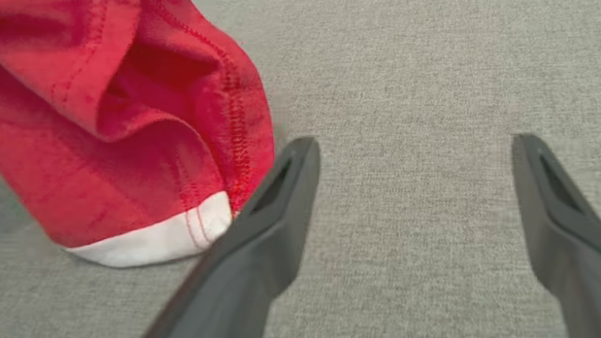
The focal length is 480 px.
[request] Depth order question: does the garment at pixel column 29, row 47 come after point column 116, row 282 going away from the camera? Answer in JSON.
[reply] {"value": false}
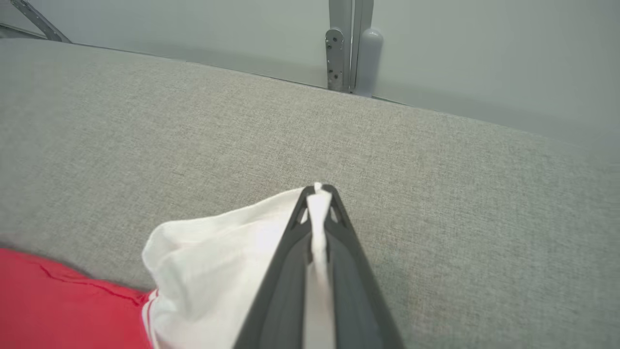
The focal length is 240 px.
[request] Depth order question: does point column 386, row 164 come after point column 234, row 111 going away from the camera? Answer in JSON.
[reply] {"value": false}
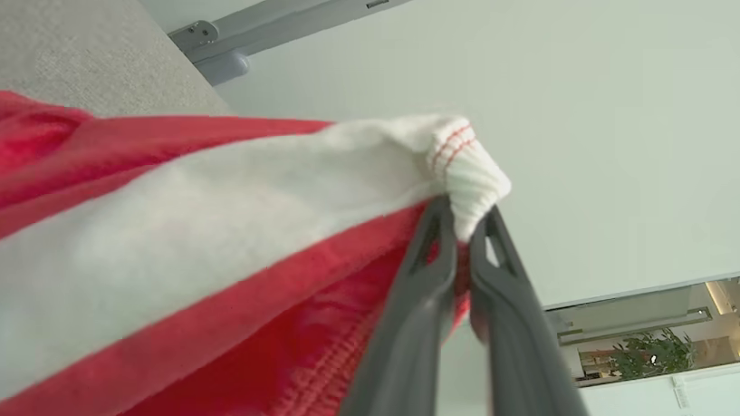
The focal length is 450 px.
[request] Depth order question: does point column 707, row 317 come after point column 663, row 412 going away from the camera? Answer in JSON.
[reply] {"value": true}
